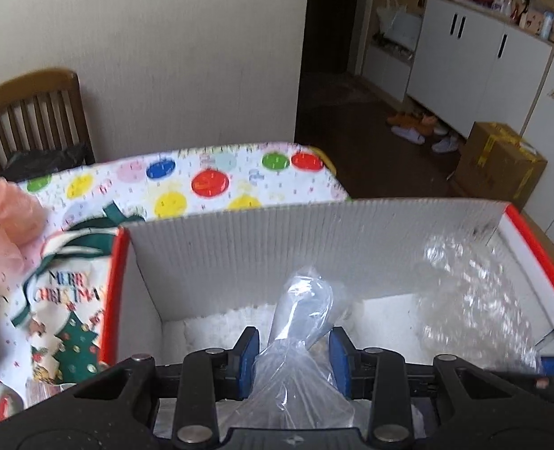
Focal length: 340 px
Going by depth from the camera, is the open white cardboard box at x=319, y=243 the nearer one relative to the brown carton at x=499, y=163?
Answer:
yes
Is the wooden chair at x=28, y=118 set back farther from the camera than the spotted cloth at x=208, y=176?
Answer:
yes
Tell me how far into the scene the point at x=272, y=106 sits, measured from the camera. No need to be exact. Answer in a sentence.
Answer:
The distance between the lens and the point at x=272, y=106 is 1183 mm.
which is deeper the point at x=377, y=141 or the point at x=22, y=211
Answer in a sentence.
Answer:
Checking the point at x=377, y=141 against the point at x=22, y=211, the farther from the camera turns out to be the point at x=377, y=141.
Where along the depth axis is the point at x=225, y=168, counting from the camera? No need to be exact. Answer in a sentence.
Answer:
In this image, the depth of the point at x=225, y=168 is roughly 405 mm.
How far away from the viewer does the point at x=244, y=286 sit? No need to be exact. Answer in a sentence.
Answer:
Along the camera's viewing axis, the point at x=244, y=286 is 237 mm out.
